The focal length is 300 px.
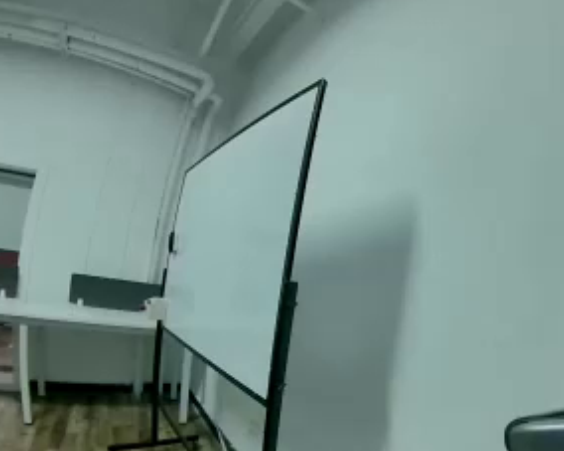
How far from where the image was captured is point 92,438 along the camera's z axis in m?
1.572

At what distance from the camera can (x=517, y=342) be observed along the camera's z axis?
1.618ft

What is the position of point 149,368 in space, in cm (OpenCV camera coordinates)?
(-126.0, 122.0, 251.1)

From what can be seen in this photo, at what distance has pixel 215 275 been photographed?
110.1cm

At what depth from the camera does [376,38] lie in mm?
1445

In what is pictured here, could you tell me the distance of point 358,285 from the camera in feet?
3.302

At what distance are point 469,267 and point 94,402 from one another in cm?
282.2

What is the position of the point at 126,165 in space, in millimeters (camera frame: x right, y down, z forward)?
(-1395, -571, 2747)

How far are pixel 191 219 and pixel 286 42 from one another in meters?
2.033

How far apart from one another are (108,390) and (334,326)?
2.419 meters

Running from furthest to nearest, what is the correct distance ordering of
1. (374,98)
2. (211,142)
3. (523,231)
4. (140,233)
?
(211,142), (140,233), (374,98), (523,231)

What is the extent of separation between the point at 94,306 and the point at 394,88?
257.2 cm

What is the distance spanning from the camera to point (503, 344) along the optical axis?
1.702 ft

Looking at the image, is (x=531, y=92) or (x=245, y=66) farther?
(x=245, y=66)

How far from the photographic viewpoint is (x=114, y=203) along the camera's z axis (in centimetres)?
265.2

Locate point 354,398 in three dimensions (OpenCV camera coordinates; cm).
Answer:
(22.5, 56.8, 85.7)

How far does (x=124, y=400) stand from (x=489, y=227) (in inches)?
113.12

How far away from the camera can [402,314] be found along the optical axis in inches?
31.66

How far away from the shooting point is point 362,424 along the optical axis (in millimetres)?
793

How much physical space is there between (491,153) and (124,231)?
275.3 cm

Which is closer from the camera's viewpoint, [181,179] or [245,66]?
[181,179]

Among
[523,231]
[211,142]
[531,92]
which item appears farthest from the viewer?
[211,142]
